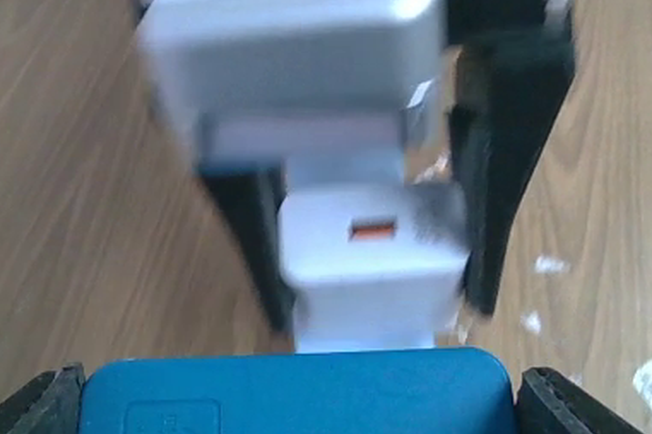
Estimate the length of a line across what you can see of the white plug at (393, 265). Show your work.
Physical size: about 4.7 cm
Opposite edges: (283, 271), (466, 262)
Size in pixels = sqrt((466 - 283)^2 + (271 - 262)^2) = 183 px
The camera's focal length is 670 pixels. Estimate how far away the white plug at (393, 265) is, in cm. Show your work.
Distance from the camera = focal length * physical size / size in pixels = 670 * 4.7 / 183 = 17.2 cm
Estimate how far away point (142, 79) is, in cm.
32.3
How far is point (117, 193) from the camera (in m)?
0.287
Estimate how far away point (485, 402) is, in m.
0.091
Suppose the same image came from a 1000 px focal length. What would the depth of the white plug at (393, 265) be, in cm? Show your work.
Distance from the camera = focal length * physical size / size in pixels = 1000 * 4.7 / 183 = 25.7 cm
